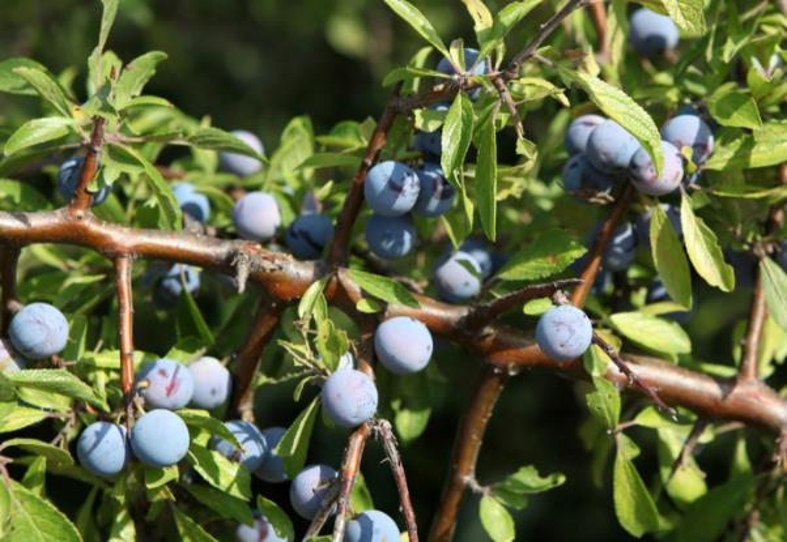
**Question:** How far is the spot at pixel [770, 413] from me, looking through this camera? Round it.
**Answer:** about 42 cm

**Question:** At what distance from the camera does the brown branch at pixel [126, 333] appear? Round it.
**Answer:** about 38 cm

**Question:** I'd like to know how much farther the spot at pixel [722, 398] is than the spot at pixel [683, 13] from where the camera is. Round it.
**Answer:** about 6 cm

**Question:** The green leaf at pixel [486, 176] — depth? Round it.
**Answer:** about 37 cm

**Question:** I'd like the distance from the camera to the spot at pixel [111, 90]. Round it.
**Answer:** about 38 cm

